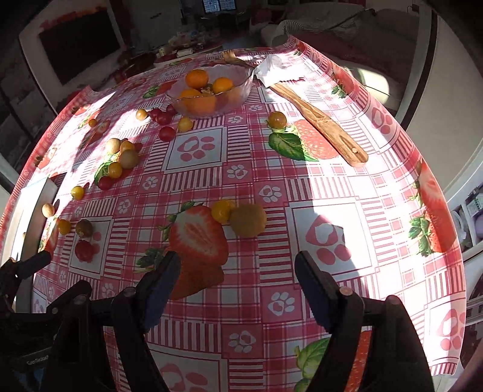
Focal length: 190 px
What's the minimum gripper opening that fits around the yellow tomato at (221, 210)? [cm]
around 1.7 cm
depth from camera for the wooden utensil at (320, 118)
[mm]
around 200 mm
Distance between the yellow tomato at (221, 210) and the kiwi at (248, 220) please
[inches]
around 0.9 in
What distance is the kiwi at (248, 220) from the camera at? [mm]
around 133 mm
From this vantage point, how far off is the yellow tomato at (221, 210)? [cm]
around 14.3 cm
